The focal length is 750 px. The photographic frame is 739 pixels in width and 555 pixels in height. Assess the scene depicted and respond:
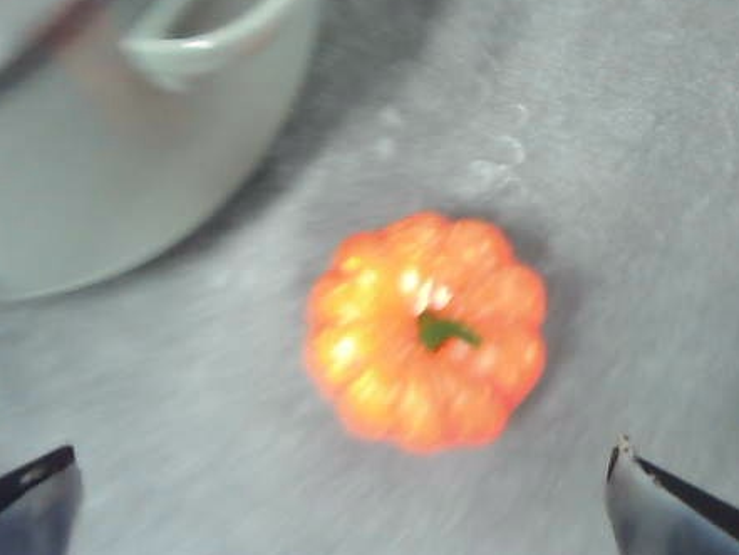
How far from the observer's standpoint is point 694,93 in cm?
30.2

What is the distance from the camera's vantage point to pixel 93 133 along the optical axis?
21.7cm

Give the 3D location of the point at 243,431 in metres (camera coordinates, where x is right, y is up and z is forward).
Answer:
(-0.050, -0.061, 0.294)

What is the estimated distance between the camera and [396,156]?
31.5 cm

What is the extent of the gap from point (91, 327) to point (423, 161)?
0.15m

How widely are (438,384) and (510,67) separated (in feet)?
0.48

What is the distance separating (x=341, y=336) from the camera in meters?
0.25

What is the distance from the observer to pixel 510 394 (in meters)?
0.24

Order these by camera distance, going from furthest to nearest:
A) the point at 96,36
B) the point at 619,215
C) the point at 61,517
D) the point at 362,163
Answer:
the point at 362,163
the point at 619,215
the point at 96,36
the point at 61,517

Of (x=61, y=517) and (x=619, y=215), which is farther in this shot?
(x=619, y=215)

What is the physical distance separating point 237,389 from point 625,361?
0.488ft

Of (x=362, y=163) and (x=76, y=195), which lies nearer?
(x=76, y=195)

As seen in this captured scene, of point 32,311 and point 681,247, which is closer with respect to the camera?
point 681,247

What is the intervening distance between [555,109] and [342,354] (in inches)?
5.43

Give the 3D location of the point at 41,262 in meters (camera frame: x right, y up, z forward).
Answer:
(-0.113, 0.005, 0.258)

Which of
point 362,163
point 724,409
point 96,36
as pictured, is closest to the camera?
point 96,36

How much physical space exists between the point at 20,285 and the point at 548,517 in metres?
0.21

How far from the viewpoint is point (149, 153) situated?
0.784 feet

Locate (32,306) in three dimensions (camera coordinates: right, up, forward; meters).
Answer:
(-0.145, -0.012, 0.323)

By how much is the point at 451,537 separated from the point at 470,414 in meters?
0.06

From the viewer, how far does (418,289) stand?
246 millimetres

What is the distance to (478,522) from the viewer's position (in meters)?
0.27

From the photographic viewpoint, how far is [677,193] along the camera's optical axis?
0.29m
